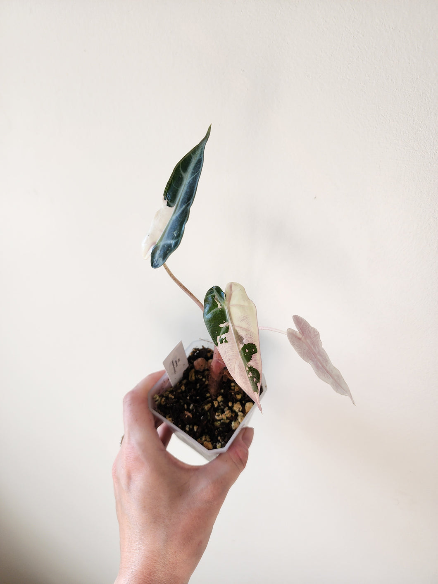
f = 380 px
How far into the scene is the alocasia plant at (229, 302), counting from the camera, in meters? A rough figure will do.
~0.27 meters
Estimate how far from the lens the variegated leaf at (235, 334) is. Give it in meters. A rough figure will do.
~0.26 meters
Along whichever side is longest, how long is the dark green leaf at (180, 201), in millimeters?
~103 millimeters
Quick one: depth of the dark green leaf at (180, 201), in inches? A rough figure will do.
~10 inches
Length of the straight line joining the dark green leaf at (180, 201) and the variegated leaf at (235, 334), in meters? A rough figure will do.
~0.10 meters
